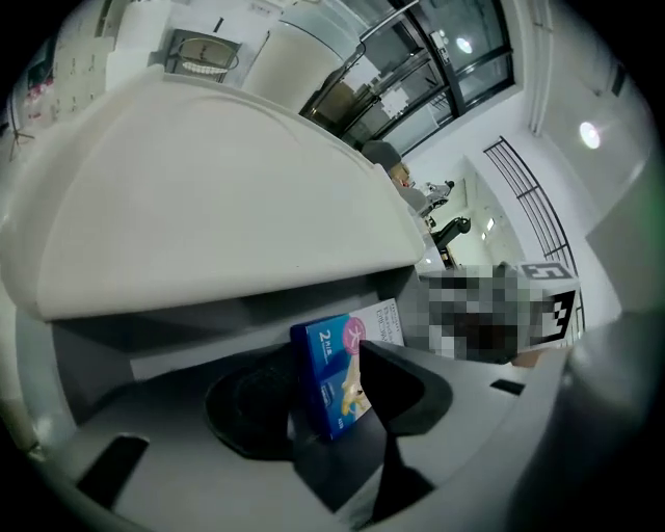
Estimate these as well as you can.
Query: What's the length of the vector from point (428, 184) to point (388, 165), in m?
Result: Around 3.376 m
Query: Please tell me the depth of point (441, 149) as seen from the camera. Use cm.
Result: Around 273.7 cm
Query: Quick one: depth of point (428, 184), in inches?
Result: Around 145.0 in
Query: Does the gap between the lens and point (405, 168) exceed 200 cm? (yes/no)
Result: Yes
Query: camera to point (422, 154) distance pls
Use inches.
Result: Around 113.5 in
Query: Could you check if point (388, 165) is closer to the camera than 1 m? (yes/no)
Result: No
